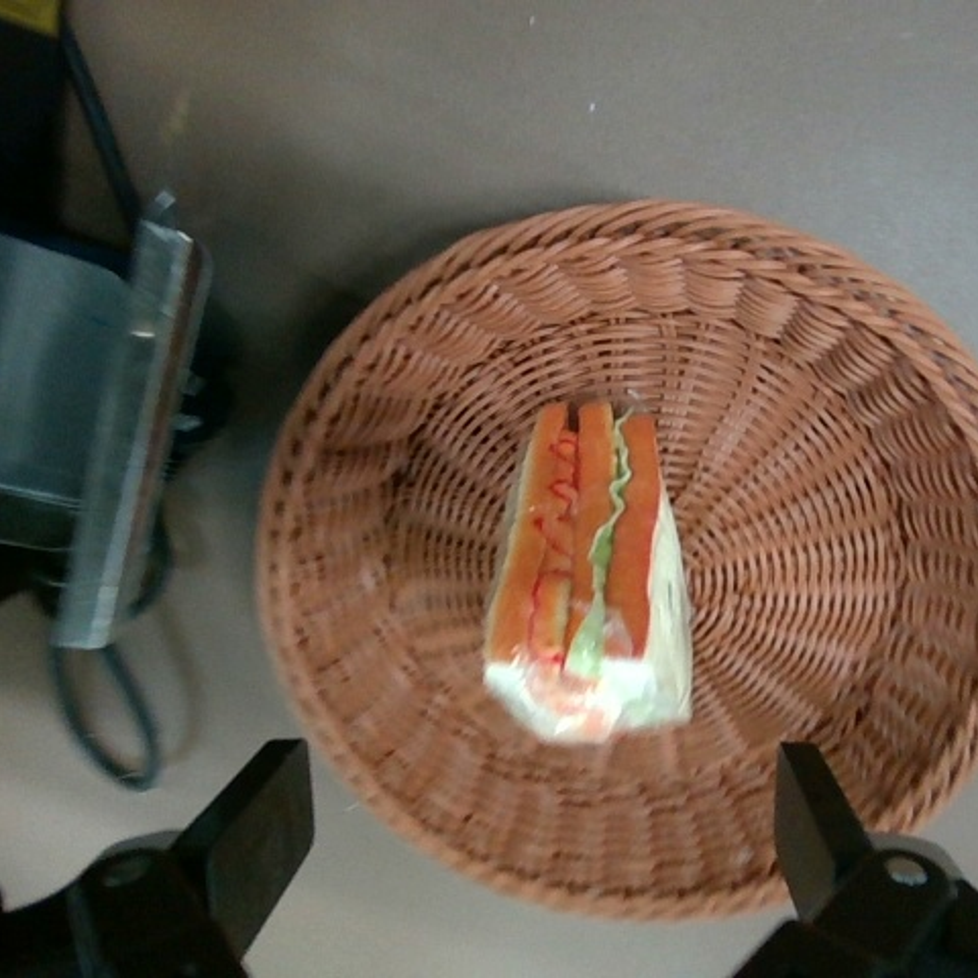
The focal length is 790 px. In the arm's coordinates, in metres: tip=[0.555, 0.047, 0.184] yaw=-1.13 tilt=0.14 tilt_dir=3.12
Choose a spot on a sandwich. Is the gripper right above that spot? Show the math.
Sandwich: pixel (589, 579)
Where the gripper would land: (577, 624)
Offset right in the image ≈ 0.003 m
Offset up in the image ≈ 0.007 m
Image right, in the arm's axes = (cos(yaw), sin(yaw)) = (cos(-1.13), sin(-1.13)) = (0.427, -0.904)
Image up, in the arm's axes = (-sin(yaw), cos(yaw)) = (0.904, 0.427)
Move = offset right × image right + offset up × image up = 0.003 × (0.427, -0.904) + 0.007 × (0.904, 0.427) = (0.008, 0.000) m
New position = tip + move = (0.555, 0.047) + (0.008, 0.000) = (0.563, 0.047) m
Length of the move = √(0.008² + 0.000²) = 0.008 m
Lined up (within 0.02 m)? 0.008 < 0.02, so yes
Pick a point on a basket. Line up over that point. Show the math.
Basket: pixel (848, 528)
Where the gripper would land: (577, 624)
Offset right in the image ≈ 0.101 m
Offset up in the image ≈ -0.008 m, after correcting for the viewing angle (in raw pixels, the point is above the landing spot)
Image right, in the arm's axes = (cos(yaw), sin(yaw)) = (cos(-1.13), sin(-1.13)) = (0.427, -0.904)
Image up, in the arm's axes = (-sin(yaw), cos(yaw)) = (0.904, 0.427)
Move = offset right × image right + offset up × image up = 0.101 × (0.427, -0.904) + (-0.008) × (0.904, 0.427) = (0.036, -0.095) m
New position = tip + move = (0.555, 0.047) + (0.036, -0.095) = (0.591, -0.048) m
Length of the move = √(0.036² + (-0.095)²) = 0.102 m
Already lined up (within 0.02 m)? 0.102 ≥ 0.02, so no
